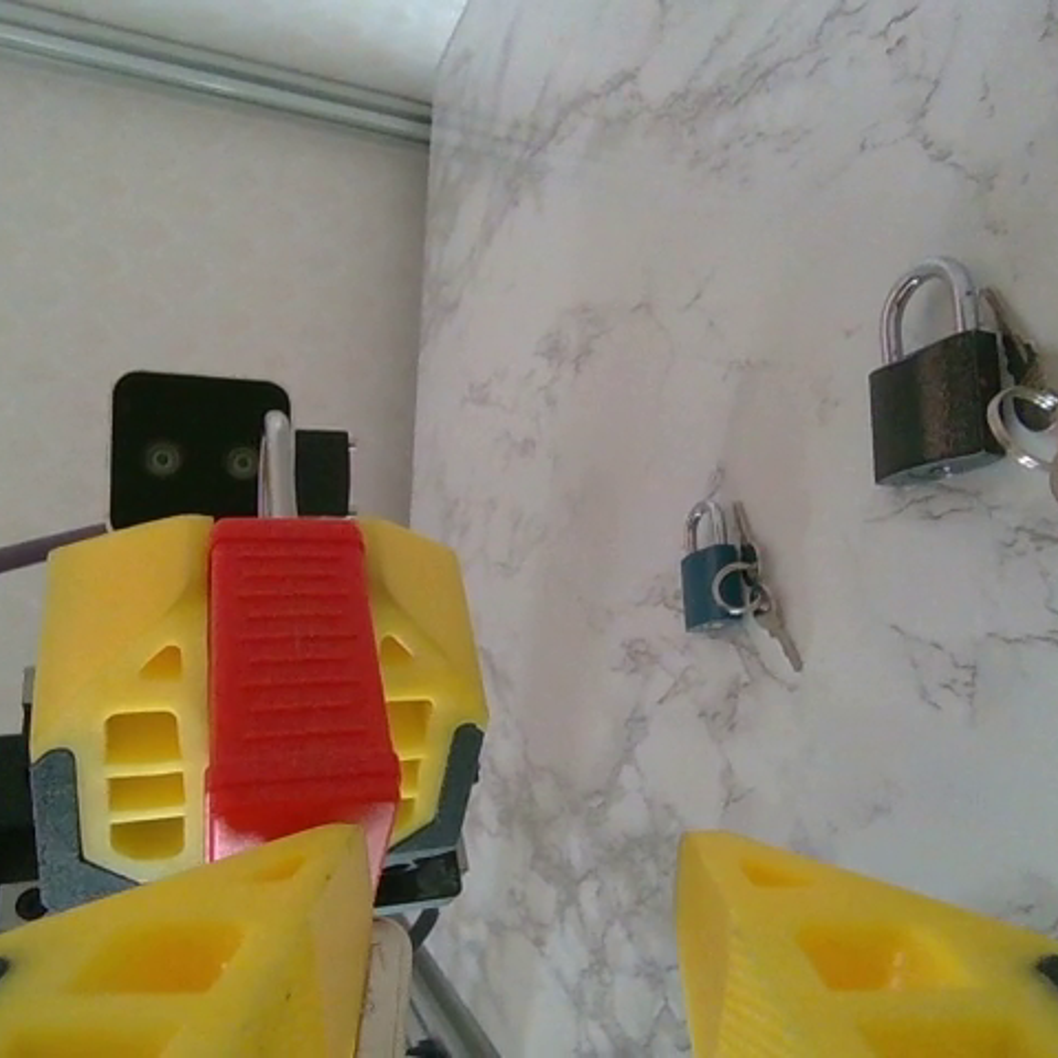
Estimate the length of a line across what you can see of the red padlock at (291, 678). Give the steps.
Physical size ~ 1.9 cm
Opposite edges: (210, 678), (380, 678)
Size in the image = 380 - 210 = 170 px
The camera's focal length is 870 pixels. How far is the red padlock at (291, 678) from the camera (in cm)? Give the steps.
Distance from the camera = focal length * physical size / size in the image = 870 * 1.9 / 170 = 9.7 cm
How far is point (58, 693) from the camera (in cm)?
12.1
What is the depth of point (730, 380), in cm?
29.1
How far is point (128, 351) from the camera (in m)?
0.731
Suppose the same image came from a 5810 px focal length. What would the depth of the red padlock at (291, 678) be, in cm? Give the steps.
Distance from the camera = focal length * physical size / size in the image = 5810 * 1.9 / 170 = 64.9 cm
